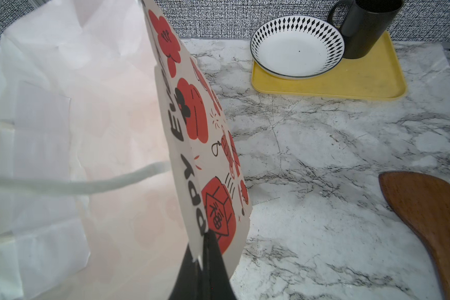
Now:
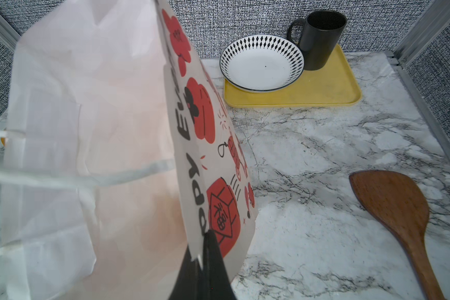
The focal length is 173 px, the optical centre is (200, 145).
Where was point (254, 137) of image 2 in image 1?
[280, 125]
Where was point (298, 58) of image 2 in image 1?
[337, 44]
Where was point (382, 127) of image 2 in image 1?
[425, 127]
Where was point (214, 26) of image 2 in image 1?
[247, 3]
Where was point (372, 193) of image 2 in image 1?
[403, 195]
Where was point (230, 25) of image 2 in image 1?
[265, 3]
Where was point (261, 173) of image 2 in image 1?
[283, 162]
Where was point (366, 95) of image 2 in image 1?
[411, 90]
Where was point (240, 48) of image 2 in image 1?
[273, 29]
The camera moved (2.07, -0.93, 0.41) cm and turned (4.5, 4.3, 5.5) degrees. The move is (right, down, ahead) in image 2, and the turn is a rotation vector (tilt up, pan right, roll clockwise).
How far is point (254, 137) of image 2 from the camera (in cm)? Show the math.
Match in image 1: (280, 125)
Lens distortion: small
Without the rotation = (280, 125) rotated by (-4.5, -4.3, -5.5) degrees = (263, 132)
Disparity in x = 263 − 254 = 9 px, too small to triangulate
Estimated depth ≈ 39.6 cm
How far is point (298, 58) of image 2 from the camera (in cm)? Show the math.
Match in image 1: (337, 44)
Lens distortion: small, but non-square pixels can throw off triangulation
Estimated depth ≈ 44.5 cm
